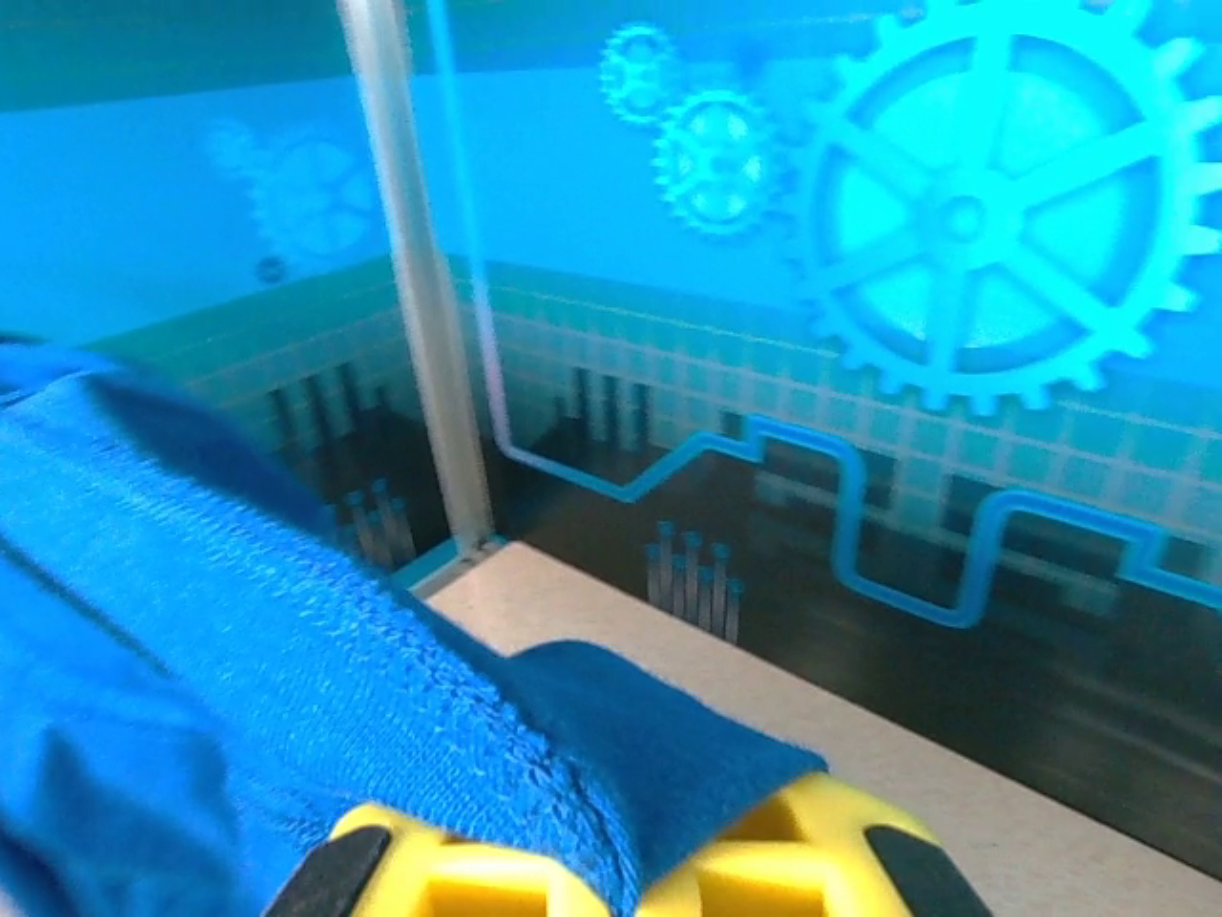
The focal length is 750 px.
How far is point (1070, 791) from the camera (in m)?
0.644
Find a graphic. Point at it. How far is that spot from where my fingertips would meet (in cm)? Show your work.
Where the fingertips would meet: pixel (624, 743), depth ≈ 9.3 cm
Graphic: pixel (642, 67), depth ≈ 62.3 cm
Ahead = object depth − fingertip depth = 62.3 − 9.3 = 53.0 cm
Right of the fingertips ≈ 2.3 cm
Down from the fingertips ≈ -36.8 cm
Straight-line distance = √(ahead² + right² + down²) = √(53.0² + 2.3² + (-36.8)²) = 64.6 cm
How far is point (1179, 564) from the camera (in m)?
0.515
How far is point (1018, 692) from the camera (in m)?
0.638
